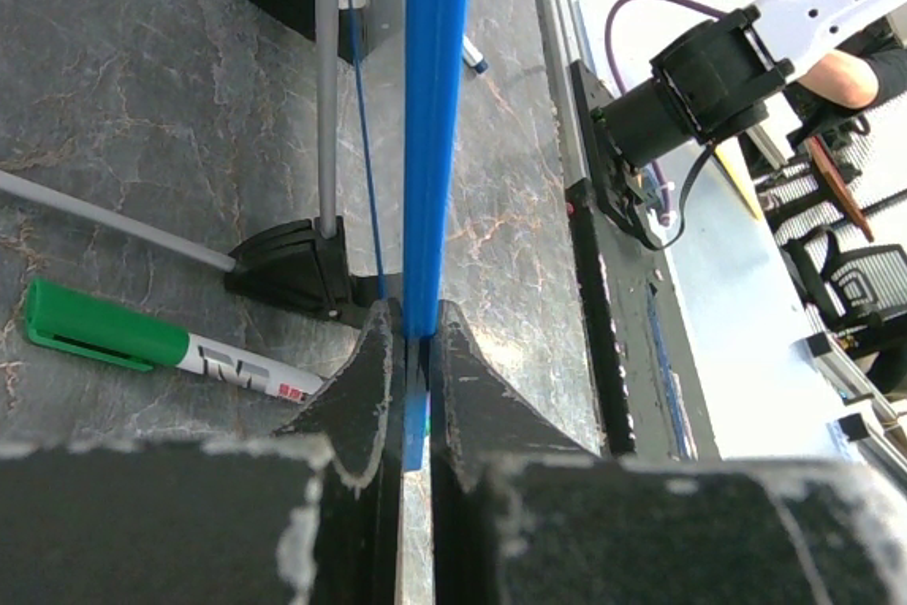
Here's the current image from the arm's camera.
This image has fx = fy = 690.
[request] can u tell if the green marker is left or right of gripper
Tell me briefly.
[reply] Going by the photo, left.
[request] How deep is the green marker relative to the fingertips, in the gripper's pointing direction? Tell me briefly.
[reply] 0.4 inches forward.
